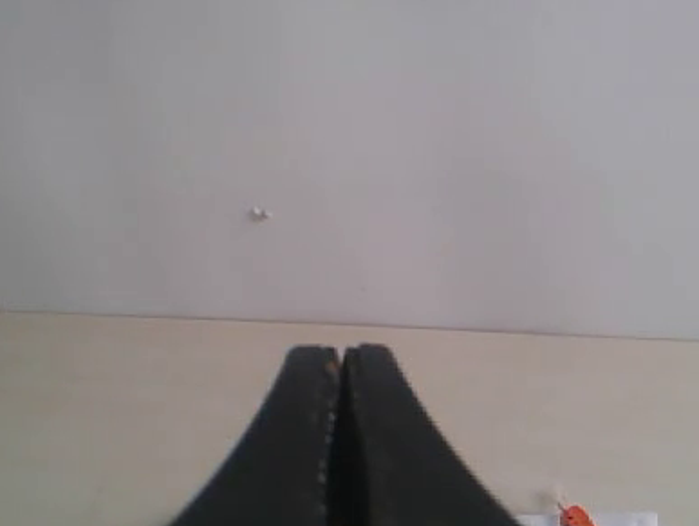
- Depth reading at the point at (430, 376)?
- 738 mm
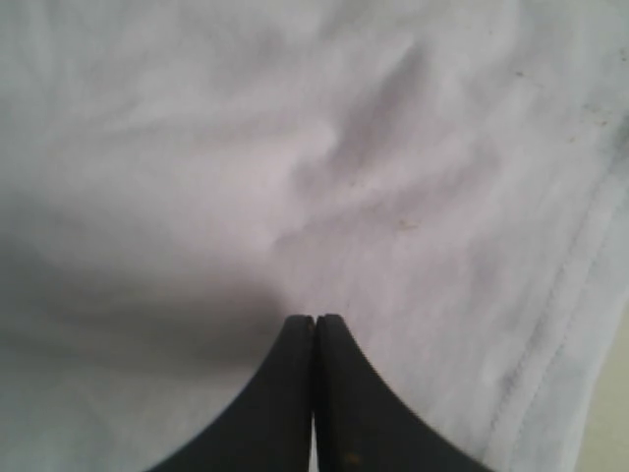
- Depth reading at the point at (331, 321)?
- 114 mm
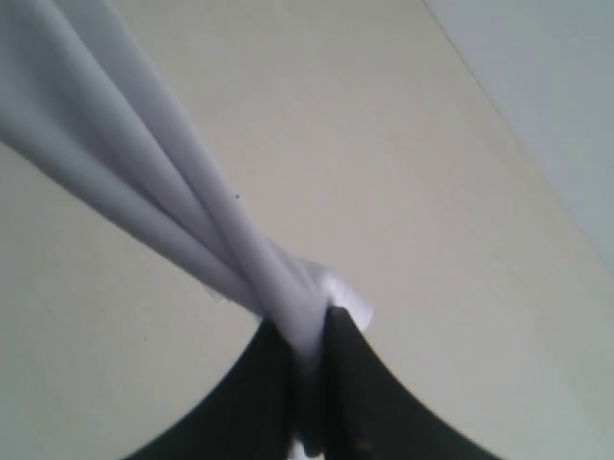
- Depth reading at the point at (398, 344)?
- 464 mm
